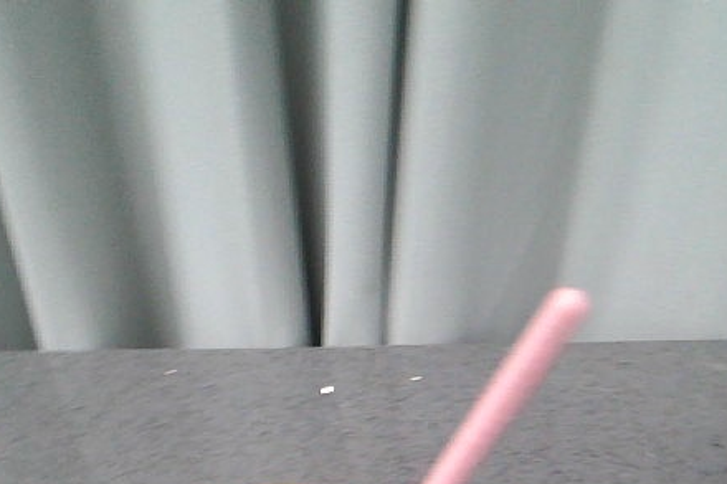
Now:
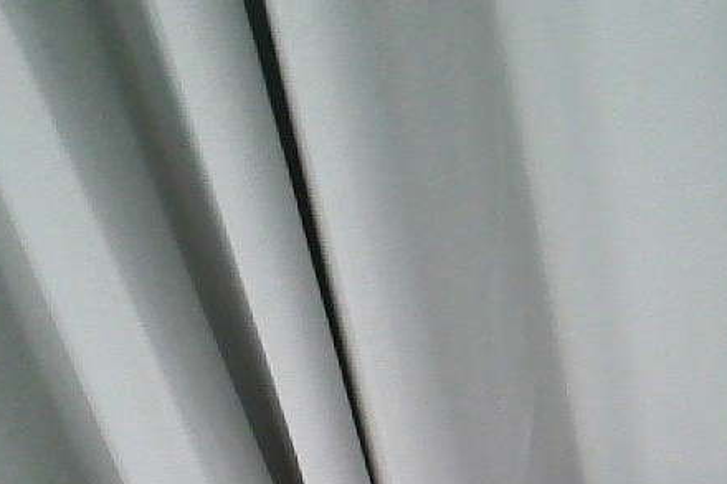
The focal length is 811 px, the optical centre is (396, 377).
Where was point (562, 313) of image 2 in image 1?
[591, 135]
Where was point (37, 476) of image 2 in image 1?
[85, 155]
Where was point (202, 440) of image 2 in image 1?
[249, 164]
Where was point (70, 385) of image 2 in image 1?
[130, 77]
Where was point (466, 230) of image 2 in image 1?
[535, 33]
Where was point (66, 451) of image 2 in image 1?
[114, 139]
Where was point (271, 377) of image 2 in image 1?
[322, 123]
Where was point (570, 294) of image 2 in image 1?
[604, 120]
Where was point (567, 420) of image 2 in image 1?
[562, 232]
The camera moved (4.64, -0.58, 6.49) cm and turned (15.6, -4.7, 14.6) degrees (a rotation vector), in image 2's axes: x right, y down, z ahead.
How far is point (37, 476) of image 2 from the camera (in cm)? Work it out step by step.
Same point in image 1: (85, 155)
Lens distortion: small
Without the rotation = (85, 155) rotated by (-15.6, 4.7, -14.6) degrees = (149, 454)
Parallax in x = 149 - 37 = 112 px
Pixels from centre = 149 - 396 = -247 px
Depth = (focal length × move right - pixels from centre × move ahead) / parallax = (811 × 4.64 - (-247) × 6.49) / 112 = (3763.04 - (-1603.03)) / 112 = 5366.07 / 112 = 47.9 cm
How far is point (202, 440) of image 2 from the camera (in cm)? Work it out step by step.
Same point in image 1: (249, 164)
Lens distortion: small
Without the rotation = (249, 164) rotated by (-15.6, 4.7, -14.6) degrees = (300, 422)
Parallax in x = 300 - 202 = 98 px
Pixels from centre = 300 - 396 = -96 px
Depth = (focal length × move right - pixels from centre × move ahead) / parallax = (811 × 4.64 - (-96) × 6.49) / 98 = (3763.04 - (-623.04)) / 98 = 4386.08 / 98 = 44.8 cm
